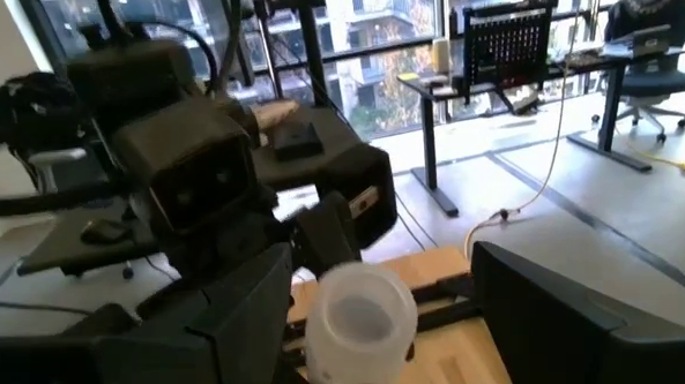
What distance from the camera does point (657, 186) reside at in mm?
2239

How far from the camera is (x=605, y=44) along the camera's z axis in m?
2.492

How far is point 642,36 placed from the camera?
2255mm

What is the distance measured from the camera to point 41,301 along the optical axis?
2.173 meters

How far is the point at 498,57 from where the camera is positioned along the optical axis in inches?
77.33

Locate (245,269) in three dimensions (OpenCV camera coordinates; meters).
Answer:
(-0.022, 0.018, 0.086)

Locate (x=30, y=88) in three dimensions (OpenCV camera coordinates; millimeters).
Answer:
(-1719, -574, 2086)

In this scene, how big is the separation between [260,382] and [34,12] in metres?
3.724

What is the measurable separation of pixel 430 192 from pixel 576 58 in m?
1.249

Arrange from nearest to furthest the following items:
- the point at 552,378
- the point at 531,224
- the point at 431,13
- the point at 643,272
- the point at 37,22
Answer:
the point at 552,378 → the point at 643,272 → the point at 531,224 → the point at 37,22 → the point at 431,13

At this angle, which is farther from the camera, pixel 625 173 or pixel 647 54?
pixel 625 173

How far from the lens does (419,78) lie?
2.483 meters

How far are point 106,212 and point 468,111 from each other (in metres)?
3.393

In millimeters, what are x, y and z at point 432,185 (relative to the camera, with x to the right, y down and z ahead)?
(647, -50, 2662)

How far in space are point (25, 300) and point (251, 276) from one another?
2.866 metres

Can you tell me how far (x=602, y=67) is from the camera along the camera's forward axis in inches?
85.49

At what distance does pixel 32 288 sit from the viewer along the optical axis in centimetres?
230.3

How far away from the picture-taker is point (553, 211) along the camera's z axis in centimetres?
220.1

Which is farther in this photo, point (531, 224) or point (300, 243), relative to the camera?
point (531, 224)

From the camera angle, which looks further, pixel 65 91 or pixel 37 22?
pixel 37 22

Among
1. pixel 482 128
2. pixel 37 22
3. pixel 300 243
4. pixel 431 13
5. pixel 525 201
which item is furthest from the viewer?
pixel 482 128

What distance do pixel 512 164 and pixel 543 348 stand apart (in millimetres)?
3034

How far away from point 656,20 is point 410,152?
1.940 metres
